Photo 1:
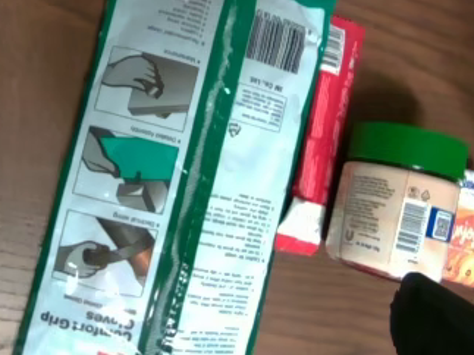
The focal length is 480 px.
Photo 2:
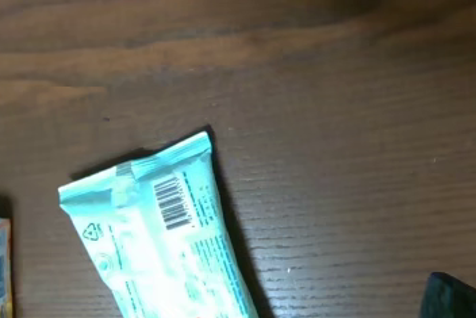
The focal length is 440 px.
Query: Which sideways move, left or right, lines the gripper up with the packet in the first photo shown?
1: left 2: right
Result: 1
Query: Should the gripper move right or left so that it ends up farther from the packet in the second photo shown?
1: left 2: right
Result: 2
